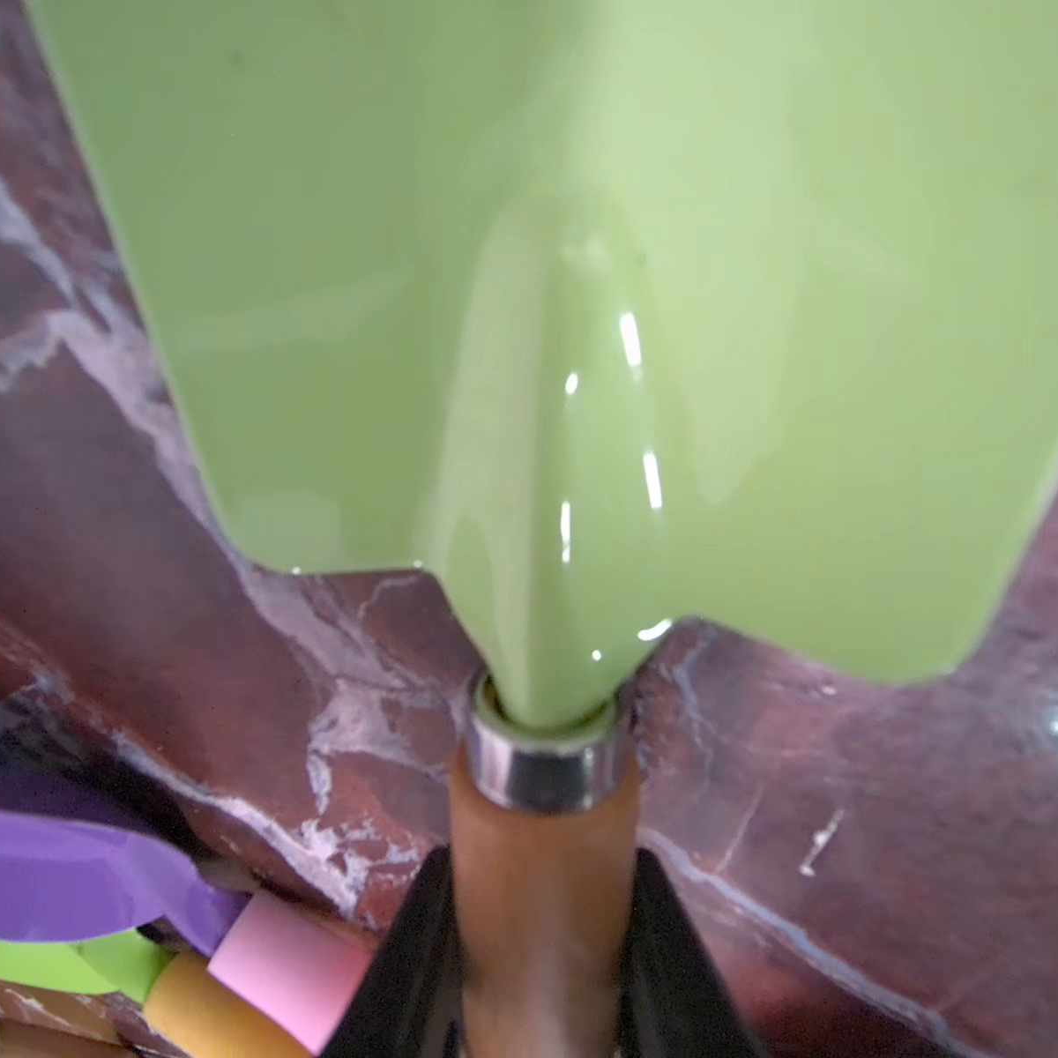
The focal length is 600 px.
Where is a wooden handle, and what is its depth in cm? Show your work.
Pixel: (569, 912)
Endpoints: (456, 903), (630, 903)
Size in the image = 630 - 456 = 174 px
True size ≈ 2.1 cm
Depth = focal length · true size / size in the image = 600 · 2.1 / 174 = 7.2 cm
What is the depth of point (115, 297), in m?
0.068
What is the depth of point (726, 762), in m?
0.090
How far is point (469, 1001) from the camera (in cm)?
7.9
